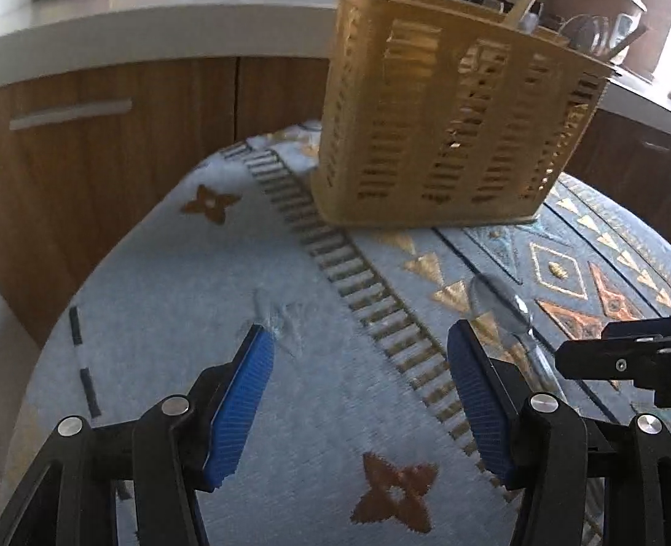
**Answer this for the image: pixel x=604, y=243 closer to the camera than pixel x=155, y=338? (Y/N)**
N.

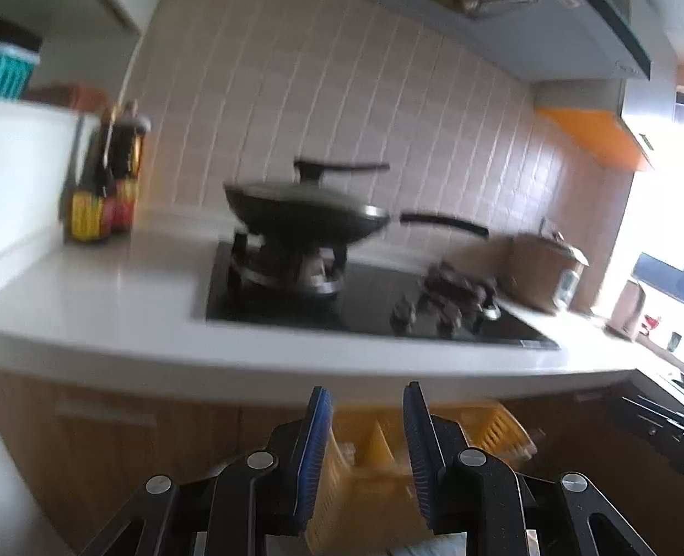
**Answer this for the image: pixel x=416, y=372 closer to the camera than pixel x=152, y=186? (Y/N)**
Y.

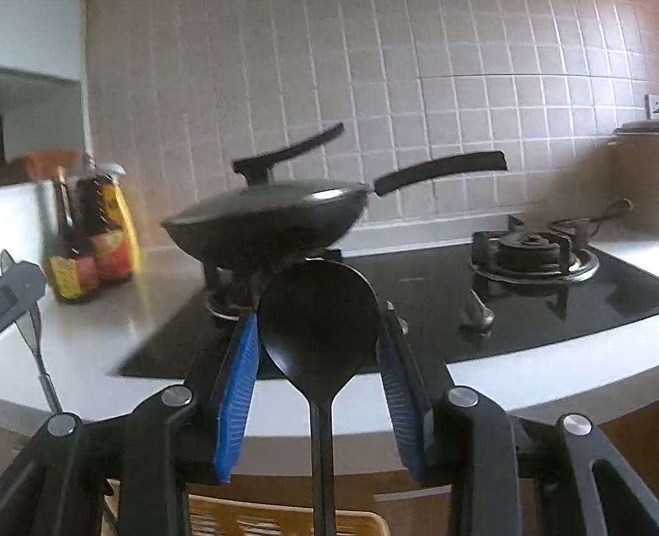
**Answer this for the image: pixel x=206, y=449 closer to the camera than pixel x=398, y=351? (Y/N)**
Y.

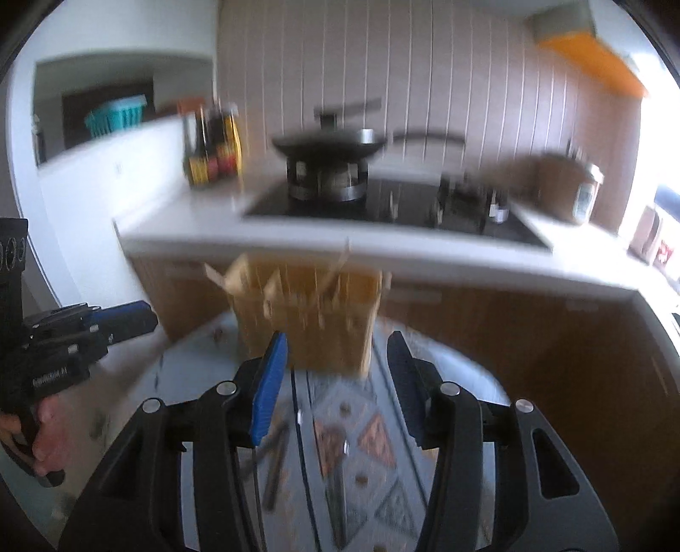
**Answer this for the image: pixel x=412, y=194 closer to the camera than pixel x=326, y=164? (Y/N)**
N.

